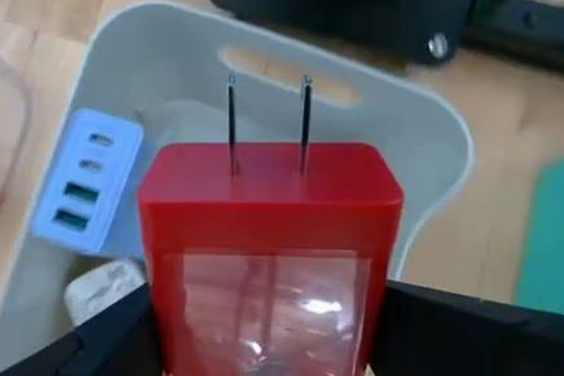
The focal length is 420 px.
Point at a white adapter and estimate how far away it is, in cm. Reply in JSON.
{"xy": [98, 149], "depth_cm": 14.3}
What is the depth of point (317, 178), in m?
0.08
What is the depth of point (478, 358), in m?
0.06
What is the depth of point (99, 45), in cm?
15.0
